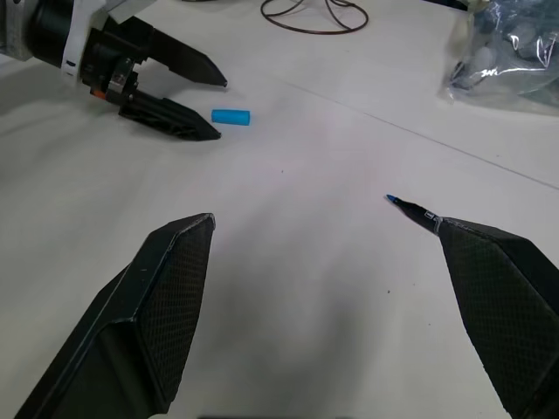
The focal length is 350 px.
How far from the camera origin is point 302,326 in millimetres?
189

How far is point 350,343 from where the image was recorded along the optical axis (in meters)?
0.18

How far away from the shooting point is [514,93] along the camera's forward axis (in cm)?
34.7

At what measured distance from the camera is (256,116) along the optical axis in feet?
1.10

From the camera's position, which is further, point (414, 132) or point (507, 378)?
point (414, 132)

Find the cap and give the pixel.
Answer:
(231, 118)

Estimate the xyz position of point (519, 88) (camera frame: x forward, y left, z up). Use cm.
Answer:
(34.3, -24.6, 12.1)

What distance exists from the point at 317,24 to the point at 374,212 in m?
0.35

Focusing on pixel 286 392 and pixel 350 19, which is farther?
pixel 350 19

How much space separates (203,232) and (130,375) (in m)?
0.04

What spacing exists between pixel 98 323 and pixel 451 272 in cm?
9.0

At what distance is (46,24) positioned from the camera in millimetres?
221

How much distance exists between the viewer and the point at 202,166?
0.903 feet

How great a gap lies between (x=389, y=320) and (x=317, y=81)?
0.29 meters

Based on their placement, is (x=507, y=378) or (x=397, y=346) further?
(x=397, y=346)

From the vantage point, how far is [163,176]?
264mm

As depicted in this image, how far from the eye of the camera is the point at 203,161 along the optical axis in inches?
11.00

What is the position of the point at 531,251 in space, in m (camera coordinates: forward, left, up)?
(0.071, -0.053, -0.009)
